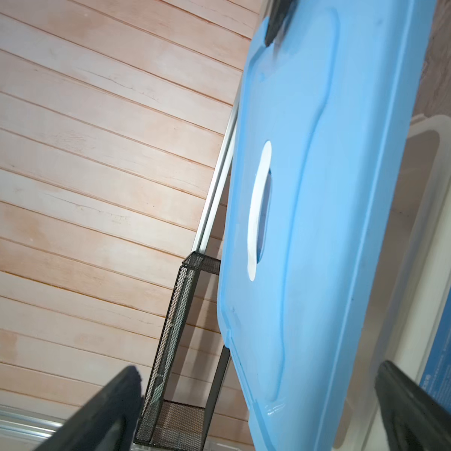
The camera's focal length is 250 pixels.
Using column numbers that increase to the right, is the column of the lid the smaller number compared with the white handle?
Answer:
No
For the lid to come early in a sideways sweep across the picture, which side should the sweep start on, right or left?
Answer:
Right
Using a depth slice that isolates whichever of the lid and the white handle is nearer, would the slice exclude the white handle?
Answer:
Yes
